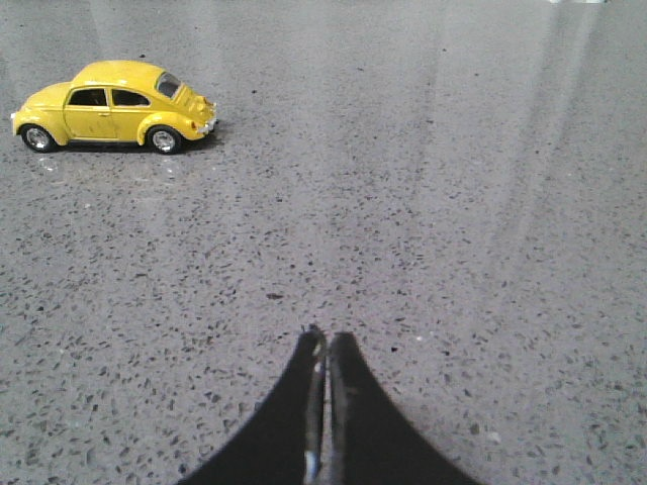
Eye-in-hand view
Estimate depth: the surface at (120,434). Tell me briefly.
14.6cm or so.
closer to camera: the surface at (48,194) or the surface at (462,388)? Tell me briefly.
It's the surface at (462,388).
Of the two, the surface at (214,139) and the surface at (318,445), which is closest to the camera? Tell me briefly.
The closer one is the surface at (318,445).
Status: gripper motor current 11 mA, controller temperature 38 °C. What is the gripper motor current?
The gripper motor current is 11 mA.
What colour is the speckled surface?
The speckled surface is grey.
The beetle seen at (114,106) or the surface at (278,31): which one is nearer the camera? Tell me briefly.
The beetle seen at (114,106), it seems.
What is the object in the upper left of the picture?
A toy car
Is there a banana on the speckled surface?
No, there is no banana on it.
